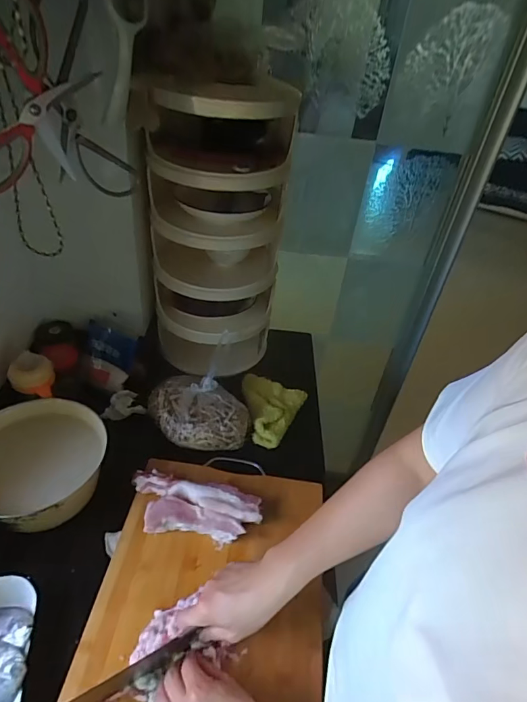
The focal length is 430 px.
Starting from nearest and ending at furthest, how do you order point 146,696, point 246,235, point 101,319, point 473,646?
1. point 473,646
2. point 146,696
3. point 246,235
4. point 101,319

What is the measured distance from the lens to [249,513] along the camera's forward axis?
0.63 meters

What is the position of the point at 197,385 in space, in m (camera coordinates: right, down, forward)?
(-0.121, 0.063, 0.798)

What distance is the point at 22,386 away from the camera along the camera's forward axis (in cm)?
69.6

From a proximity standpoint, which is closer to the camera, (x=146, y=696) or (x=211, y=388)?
(x=146, y=696)

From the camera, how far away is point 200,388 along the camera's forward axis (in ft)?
2.61

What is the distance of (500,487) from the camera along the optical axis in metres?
0.28

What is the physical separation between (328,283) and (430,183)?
1.138 feet

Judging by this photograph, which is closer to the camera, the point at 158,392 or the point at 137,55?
the point at 137,55

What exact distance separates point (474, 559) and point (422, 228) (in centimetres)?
98.5

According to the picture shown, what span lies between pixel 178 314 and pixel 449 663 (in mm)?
705

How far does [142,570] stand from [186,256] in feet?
1.83

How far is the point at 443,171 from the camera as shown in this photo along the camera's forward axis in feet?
3.28

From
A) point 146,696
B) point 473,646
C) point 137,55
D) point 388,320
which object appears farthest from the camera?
point 388,320

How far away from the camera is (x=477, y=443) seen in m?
0.32

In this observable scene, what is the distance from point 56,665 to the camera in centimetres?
57.6

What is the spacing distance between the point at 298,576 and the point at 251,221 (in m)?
0.55

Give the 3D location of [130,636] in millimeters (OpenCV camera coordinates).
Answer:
(-158, 340, 514)

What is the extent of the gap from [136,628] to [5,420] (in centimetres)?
37.0

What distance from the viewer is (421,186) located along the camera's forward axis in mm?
1009

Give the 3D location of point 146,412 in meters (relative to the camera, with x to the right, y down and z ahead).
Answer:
(-0.225, 0.117, 0.831)

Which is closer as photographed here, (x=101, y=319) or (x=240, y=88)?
(x=240, y=88)

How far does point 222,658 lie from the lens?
515 millimetres
